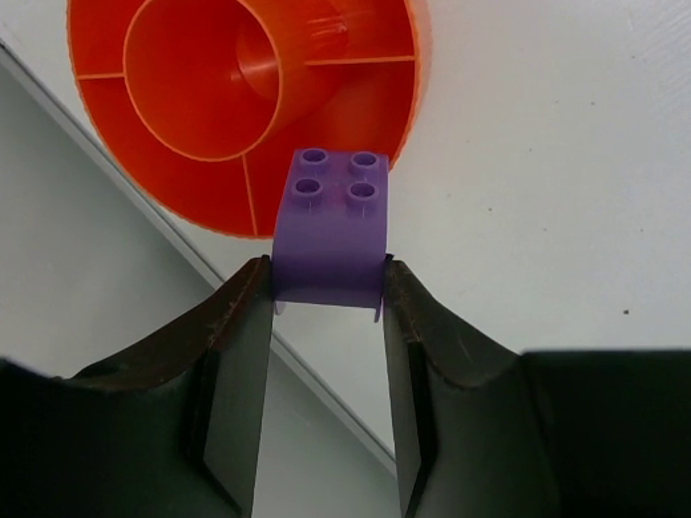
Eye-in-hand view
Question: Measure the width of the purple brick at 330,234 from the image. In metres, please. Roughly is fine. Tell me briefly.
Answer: Approximately 0.03 m.

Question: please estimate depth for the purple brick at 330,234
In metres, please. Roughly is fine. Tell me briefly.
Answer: Close to 0.15 m.

